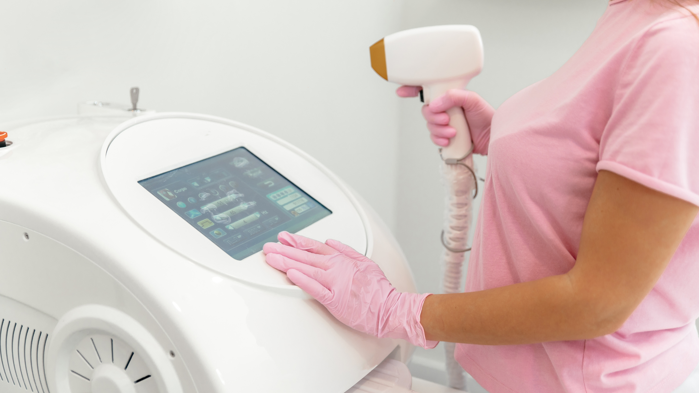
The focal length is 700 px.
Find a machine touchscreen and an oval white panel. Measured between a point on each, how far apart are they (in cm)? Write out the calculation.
Machine touchscreen: at (236, 201), depth: about 82.7 cm
Oval white panel: at (205, 142), depth: about 87.7 cm
Offset in the image plane: about 8.6 cm
Depth offset = 87.7 - 82.7 = 5.0 cm
Straight-line distance = sqrt(offset in the image plane^2 + depth offset^2) = sqrt(8.6^2 + 5.0^2) = 9.9 cm
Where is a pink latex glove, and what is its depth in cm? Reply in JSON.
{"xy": [350, 286], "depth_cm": 77.4}
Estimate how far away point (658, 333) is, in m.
0.763
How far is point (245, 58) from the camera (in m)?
1.231
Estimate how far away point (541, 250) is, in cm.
75.6
